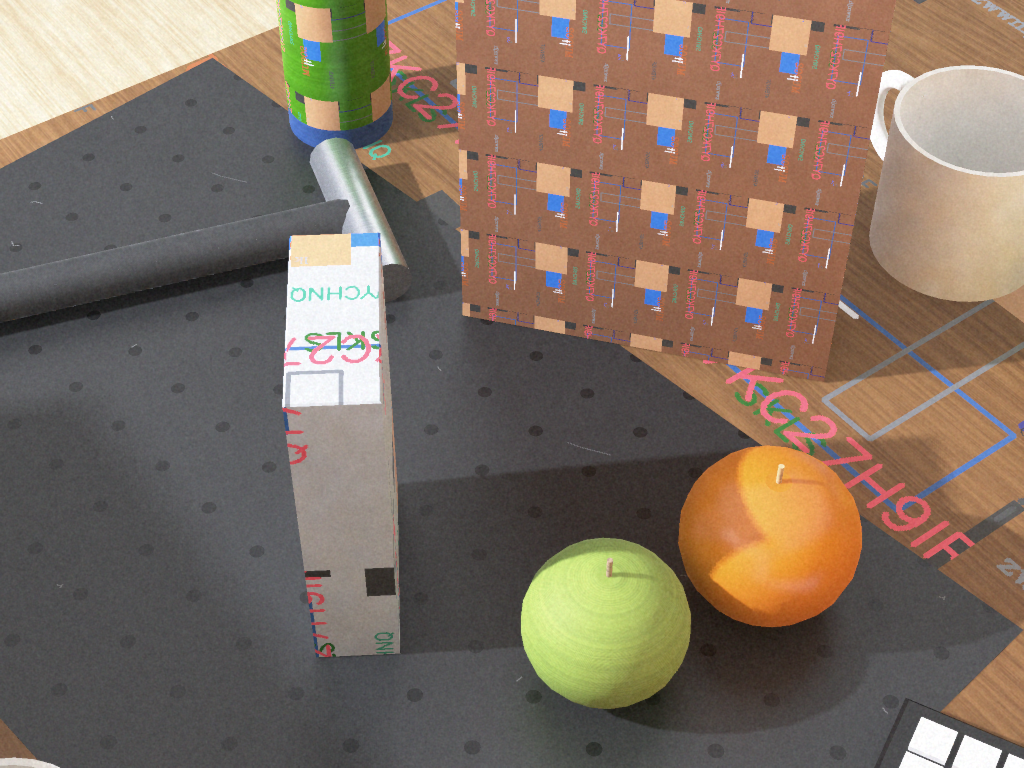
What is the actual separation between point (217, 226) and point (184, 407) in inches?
4.43

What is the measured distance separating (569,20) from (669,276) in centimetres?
15.2

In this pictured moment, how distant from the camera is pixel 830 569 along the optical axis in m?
0.761

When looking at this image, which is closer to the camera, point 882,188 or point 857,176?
point 857,176

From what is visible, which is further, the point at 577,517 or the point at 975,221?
the point at 975,221

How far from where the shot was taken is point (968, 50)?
43.45 inches

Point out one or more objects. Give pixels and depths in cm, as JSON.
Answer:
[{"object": "hammer", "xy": [215, 246], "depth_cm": 94.4}, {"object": "box", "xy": [343, 442], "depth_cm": 68.8}]

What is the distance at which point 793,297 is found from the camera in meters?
0.872

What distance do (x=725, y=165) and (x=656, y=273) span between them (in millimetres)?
80

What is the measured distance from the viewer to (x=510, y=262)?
2.966 feet

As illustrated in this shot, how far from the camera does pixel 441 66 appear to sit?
3.580 feet

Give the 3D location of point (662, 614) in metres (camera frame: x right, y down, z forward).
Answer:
(0.062, 0.095, 0.737)

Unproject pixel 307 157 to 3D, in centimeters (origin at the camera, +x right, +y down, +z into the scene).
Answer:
(-11.8, -13.1, 103.1)

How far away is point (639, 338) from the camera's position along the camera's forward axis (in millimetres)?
919

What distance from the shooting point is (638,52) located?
2.598 ft

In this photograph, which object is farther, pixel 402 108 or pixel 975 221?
pixel 402 108

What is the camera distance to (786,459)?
2.549 feet

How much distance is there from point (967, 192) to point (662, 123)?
0.181 metres
